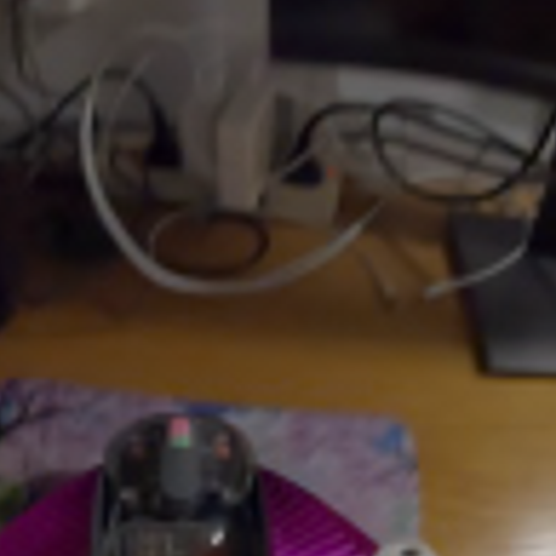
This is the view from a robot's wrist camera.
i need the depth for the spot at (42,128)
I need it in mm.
About 464 mm
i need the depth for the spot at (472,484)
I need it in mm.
About 258 mm
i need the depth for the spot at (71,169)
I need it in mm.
About 476 mm
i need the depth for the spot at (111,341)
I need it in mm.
About 327 mm
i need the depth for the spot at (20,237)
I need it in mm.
About 409 mm
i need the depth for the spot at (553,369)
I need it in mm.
About 313 mm
